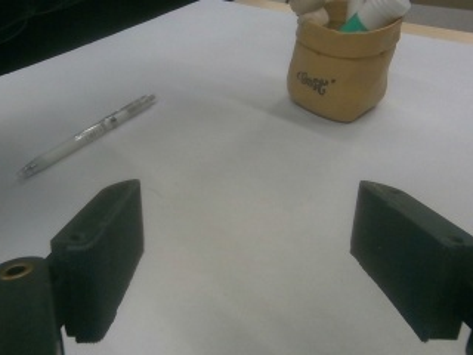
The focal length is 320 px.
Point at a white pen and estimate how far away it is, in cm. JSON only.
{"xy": [121, 114], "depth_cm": 31.2}
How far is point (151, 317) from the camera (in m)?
0.171
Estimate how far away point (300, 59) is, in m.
0.269
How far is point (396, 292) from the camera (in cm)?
8.0
